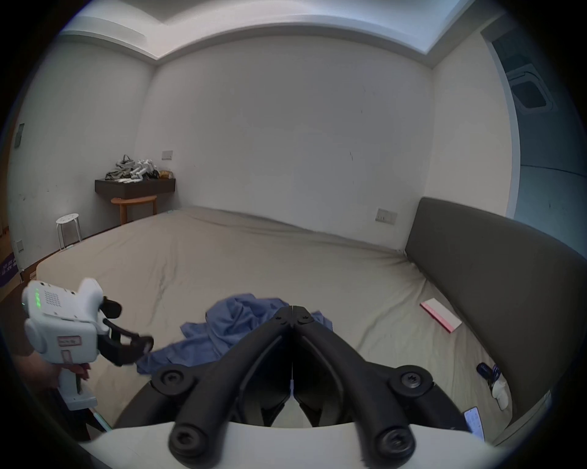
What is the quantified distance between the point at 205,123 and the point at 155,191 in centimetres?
78.3

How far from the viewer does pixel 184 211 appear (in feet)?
4.186

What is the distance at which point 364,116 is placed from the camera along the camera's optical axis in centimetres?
107.6

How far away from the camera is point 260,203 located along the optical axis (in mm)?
1408

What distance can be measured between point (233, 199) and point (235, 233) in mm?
529

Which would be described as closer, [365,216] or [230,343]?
[230,343]

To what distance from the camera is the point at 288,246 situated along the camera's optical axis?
3.298 ft

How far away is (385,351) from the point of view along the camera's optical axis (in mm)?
382

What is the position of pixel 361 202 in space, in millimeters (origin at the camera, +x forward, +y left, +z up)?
(1277, -534, 255)

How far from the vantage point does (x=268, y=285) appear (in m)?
0.621

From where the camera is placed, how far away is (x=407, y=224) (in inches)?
49.47

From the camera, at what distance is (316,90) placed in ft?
3.492

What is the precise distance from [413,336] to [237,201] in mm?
1488

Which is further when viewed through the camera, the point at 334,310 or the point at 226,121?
the point at 226,121

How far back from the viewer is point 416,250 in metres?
1.087

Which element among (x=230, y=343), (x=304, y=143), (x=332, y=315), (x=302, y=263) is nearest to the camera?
(x=230, y=343)

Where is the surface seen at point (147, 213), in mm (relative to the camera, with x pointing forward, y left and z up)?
(1428, 1577, 229)

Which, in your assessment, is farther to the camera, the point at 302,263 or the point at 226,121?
the point at 226,121

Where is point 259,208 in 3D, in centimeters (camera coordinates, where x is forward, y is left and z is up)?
(141.8, 28.2, 22.3)

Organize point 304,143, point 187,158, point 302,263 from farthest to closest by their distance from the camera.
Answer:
point 187,158 → point 304,143 → point 302,263

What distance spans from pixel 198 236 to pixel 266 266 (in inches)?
18.24

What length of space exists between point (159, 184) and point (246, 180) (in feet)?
2.891

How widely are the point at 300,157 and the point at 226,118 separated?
770 millimetres
